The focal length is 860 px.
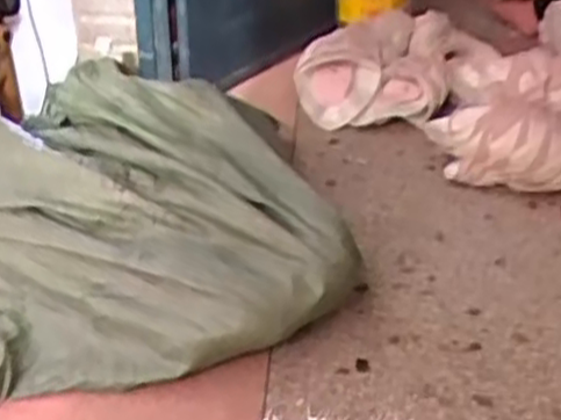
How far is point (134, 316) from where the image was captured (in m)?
1.259

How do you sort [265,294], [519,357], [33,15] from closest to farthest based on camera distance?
[265,294] → [519,357] → [33,15]

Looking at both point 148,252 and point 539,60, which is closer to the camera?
point 148,252

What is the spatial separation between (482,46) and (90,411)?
145.4cm

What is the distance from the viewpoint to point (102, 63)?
4.933 feet

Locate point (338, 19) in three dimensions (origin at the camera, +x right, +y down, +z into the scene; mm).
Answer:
(157, -515, 2329)

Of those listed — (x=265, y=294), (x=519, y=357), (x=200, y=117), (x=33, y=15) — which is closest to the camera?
(x=265, y=294)

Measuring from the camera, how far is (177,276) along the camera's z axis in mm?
1245

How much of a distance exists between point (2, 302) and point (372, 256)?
0.640m

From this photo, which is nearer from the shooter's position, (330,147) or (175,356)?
(175,356)

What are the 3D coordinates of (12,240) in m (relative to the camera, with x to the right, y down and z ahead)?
(-0.417, 0.048, 1.350)

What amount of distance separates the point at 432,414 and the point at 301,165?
794 millimetres

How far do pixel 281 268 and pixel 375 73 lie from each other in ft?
2.845

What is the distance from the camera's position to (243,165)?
4.613 feet

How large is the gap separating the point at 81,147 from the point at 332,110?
75.4cm

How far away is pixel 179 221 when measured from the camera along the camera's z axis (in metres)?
1.342

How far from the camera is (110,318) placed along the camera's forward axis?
127.5cm

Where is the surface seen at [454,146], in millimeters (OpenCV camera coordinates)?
(385, -140, 1903)

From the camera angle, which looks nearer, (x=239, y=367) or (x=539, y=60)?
(x=239, y=367)

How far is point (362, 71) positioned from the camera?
2027 millimetres

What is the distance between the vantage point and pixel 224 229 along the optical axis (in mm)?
1322

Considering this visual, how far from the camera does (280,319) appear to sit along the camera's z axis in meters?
1.240

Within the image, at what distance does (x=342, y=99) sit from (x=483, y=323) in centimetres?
81.0
